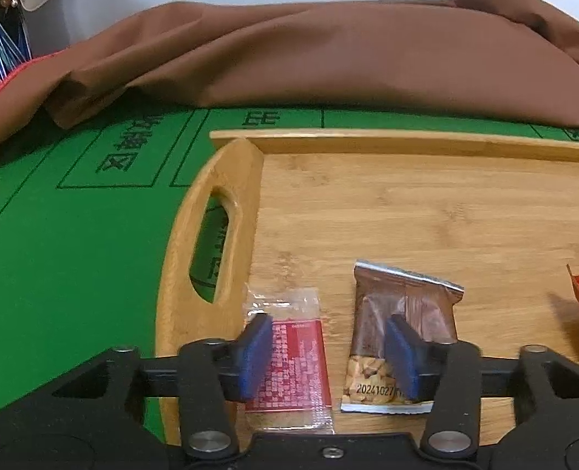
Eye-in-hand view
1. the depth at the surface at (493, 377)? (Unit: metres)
0.091 m
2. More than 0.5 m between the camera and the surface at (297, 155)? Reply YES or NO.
NO
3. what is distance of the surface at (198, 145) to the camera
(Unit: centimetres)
34.6 cm
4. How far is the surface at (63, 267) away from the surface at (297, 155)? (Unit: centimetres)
18.8 cm
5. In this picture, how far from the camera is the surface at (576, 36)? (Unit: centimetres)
43.8 cm
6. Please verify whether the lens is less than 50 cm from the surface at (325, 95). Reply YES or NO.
YES
